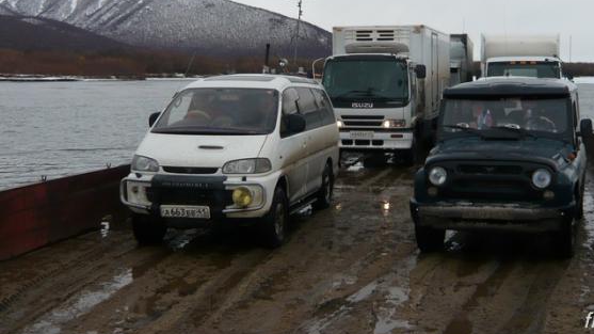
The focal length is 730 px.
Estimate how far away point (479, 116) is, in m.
8.922
